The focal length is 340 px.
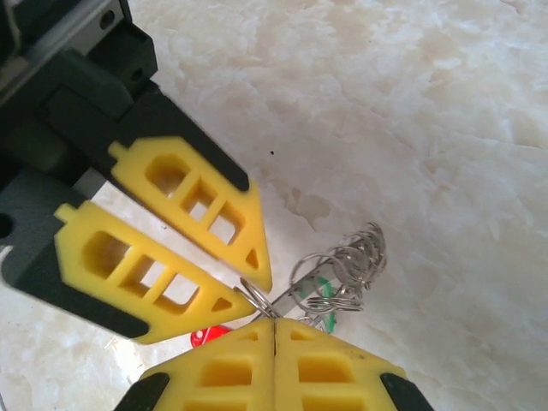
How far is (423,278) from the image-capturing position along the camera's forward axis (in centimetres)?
24.8

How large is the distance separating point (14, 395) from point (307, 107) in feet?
1.130

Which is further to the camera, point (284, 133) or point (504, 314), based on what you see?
point (284, 133)

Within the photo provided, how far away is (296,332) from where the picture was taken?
82 mm

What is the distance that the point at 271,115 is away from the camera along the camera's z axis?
1.099 feet

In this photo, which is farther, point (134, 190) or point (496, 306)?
point (496, 306)

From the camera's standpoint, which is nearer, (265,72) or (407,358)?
(407,358)

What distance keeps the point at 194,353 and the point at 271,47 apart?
1.219 feet

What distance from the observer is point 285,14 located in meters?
0.396

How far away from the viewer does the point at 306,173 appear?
0.301 m

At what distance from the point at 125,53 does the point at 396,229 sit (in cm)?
22.4

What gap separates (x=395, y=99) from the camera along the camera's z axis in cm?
32.0

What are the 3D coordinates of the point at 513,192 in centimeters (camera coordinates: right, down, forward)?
(19.0, -1.3, 26.5)

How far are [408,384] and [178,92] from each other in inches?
14.60

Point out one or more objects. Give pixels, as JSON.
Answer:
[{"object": "keyring", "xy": [351, 258]}]

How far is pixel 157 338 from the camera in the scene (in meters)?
0.098

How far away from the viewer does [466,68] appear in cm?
32.3

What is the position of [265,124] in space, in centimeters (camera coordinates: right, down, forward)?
(-0.8, -8.3, 33.1)
